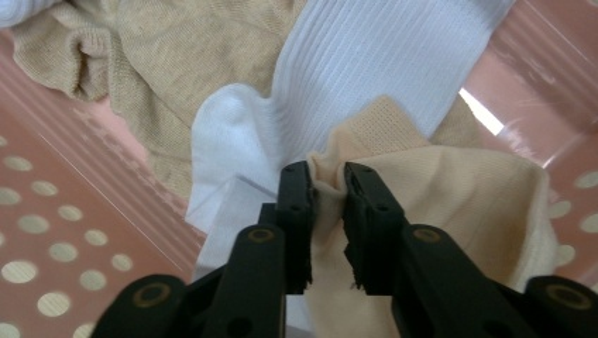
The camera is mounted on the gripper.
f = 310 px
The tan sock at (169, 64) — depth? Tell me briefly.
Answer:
Looking through the camera, the tan sock at (169, 64) is about 4.5in away.
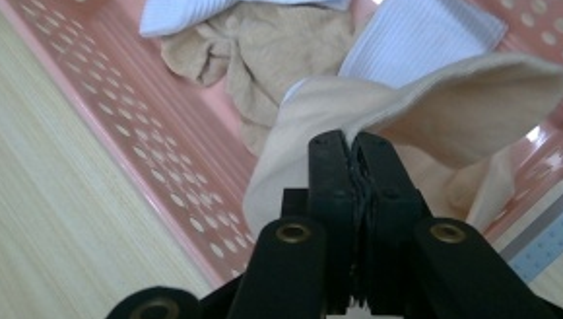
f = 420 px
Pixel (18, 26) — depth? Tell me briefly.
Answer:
Looking through the camera, pixel (18, 26) is about 8.4in away.
